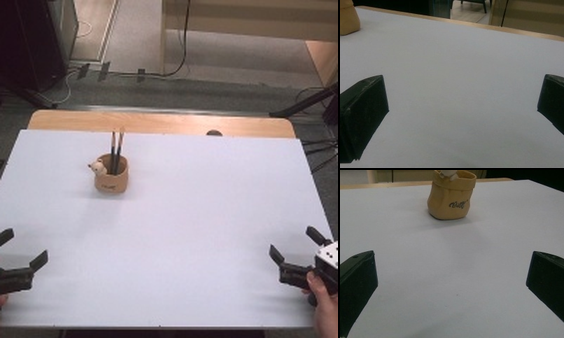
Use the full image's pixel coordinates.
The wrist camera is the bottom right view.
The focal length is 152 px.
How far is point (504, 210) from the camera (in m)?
0.360
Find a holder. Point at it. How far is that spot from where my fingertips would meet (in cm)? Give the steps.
Where the fingertips would meet: at (449, 262), depth ≈ 11.2 cm
Holder: at (450, 194), depth ≈ 25.8 cm
Ahead = object depth - fingertip depth = 25.8 - 11.2 = 14.6 cm
Right of the fingertips ≈ 1.5 cm
Down from the fingertips ≈ -10.7 cm
Distance = √(ahead² + right² + down²) = √(14.6² + 1.5² + (-10.7)²) = 18.2 cm
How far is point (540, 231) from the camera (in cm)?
30.0
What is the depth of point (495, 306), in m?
0.161
